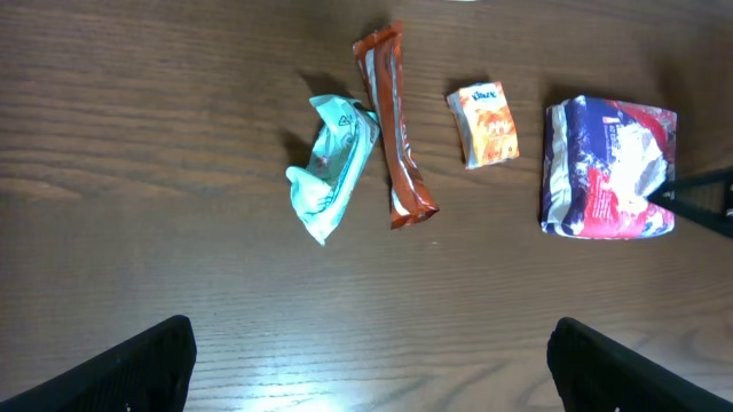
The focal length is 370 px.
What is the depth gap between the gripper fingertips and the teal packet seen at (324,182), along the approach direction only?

18.9 centimeters

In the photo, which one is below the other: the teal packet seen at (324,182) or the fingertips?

The fingertips

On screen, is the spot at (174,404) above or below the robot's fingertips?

Below

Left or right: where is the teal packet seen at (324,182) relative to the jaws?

Left

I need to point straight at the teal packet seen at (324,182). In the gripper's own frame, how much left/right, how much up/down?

3.3 centimeters left, 3.4 centimeters down

